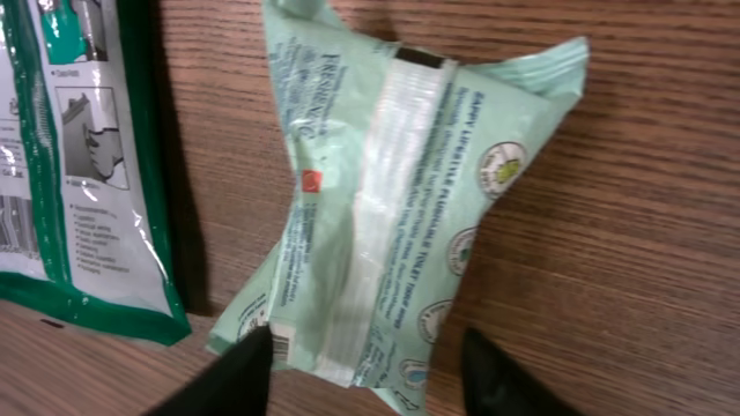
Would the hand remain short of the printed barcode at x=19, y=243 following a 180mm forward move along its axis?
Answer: No.
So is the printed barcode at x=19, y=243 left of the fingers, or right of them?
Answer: With respect to the fingers, the printed barcode at x=19, y=243 is located on the left.
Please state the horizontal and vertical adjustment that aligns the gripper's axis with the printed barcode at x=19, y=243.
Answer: To center the printed barcode at x=19, y=243 on the tool axis, the gripper moves 176mm left and 23mm down.
